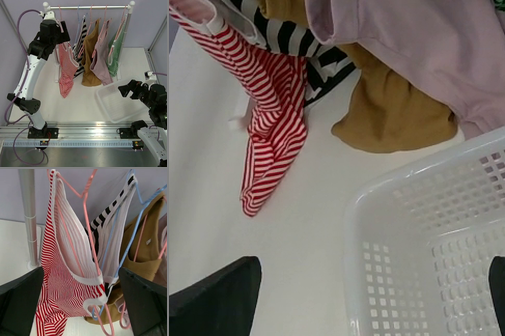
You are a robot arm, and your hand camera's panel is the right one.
what's the side-to-side gap from the fingers to the white basket at pixel (357, 302)
(in centimetres)
=> left: 1.6 centimeters
Does the TCP fall short of the white basket at pixel (357, 302) after 4 centimeters along its heading?
(A) No
(B) Yes
=> (B)
